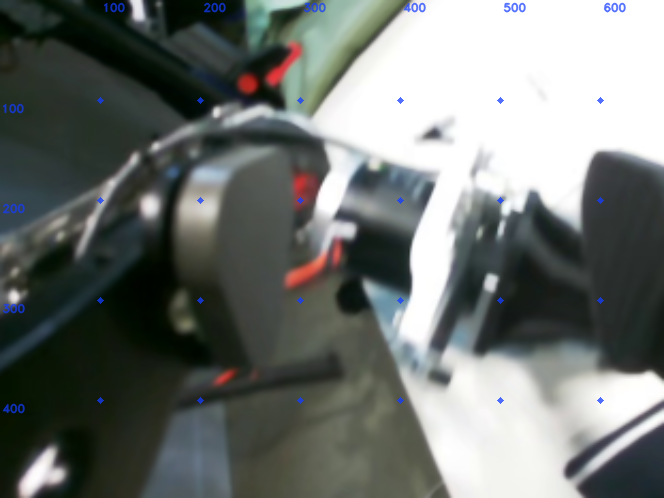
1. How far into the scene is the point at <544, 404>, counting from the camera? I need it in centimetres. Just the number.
25.5
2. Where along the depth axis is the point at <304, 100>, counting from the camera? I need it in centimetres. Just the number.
53.1
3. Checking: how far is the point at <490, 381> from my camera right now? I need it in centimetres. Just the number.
28.0
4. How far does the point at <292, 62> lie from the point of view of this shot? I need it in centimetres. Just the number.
56.6
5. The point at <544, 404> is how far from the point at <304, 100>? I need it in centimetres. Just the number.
38.1
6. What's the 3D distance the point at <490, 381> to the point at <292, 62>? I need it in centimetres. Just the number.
41.4
